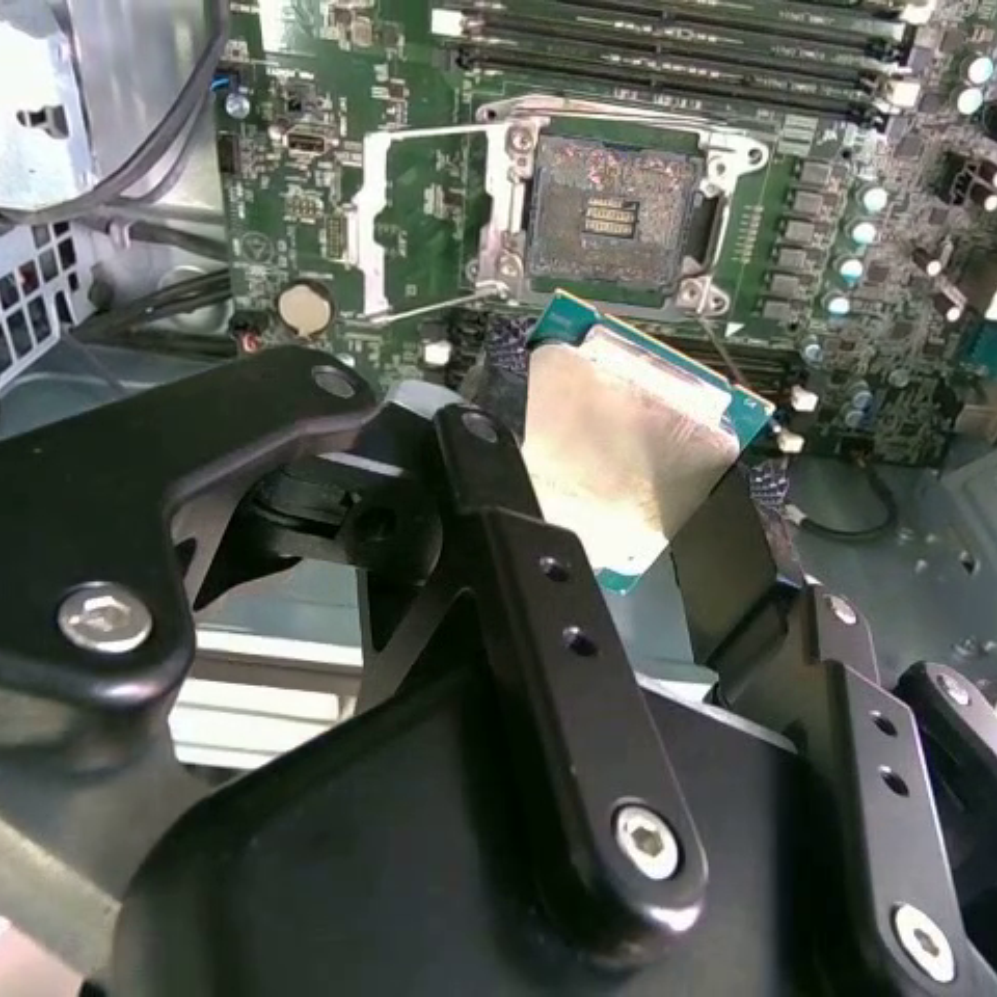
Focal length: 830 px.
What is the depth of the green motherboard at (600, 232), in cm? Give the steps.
Physical span ≈ 28.5 cm
Endpoints: (231, 232), (995, 232)
Span in pixels = 995 - 231 = 764 px
Distance = focal length * physical span / span in pixels = 830 * 28.5 / 764 = 31.0 cm
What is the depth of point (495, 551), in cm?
8.5
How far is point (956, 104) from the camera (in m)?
0.271
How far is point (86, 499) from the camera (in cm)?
7.2
